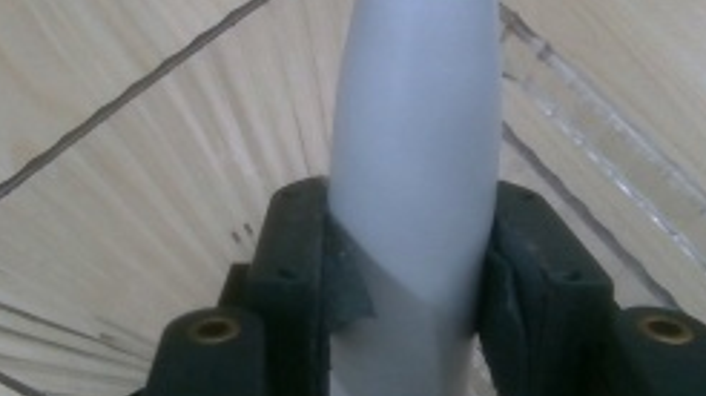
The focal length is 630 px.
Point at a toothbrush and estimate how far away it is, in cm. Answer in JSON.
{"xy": [417, 99], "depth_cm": 8.2}
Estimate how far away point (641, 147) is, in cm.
21.0
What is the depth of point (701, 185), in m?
0.205
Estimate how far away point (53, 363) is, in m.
0.185
